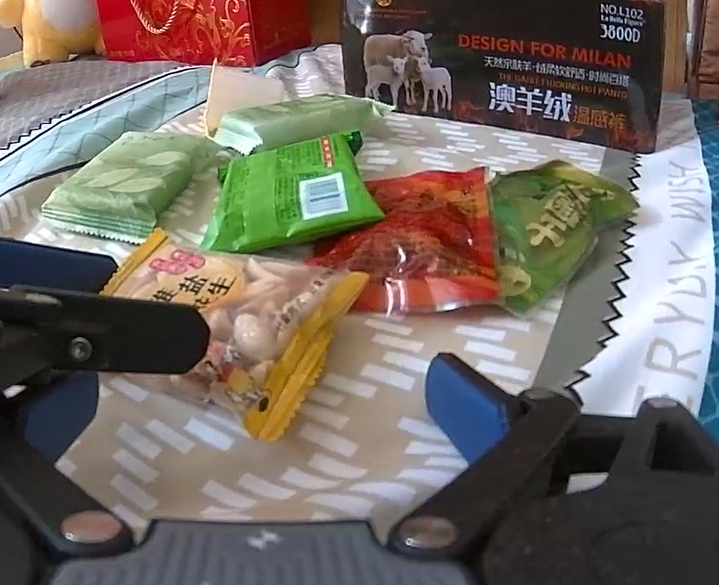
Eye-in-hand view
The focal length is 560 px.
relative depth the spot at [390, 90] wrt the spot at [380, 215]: 13 centimeters
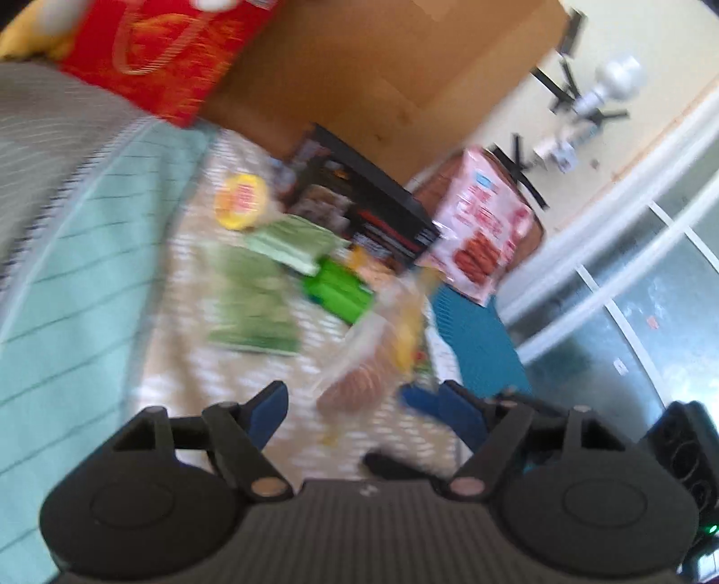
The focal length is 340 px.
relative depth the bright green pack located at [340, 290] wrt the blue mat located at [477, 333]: -25 centimeters
